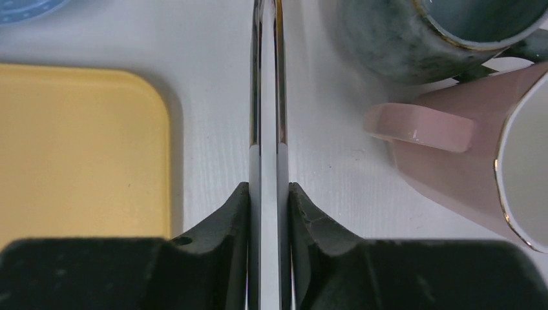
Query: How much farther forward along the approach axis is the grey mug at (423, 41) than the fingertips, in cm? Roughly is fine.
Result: 4 centimeters
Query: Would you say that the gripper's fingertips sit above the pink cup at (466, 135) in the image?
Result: No
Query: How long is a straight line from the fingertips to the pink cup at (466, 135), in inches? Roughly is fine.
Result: 4 inches
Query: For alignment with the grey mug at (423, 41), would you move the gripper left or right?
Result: Right
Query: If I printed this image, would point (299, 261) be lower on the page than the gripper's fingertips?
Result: Yes
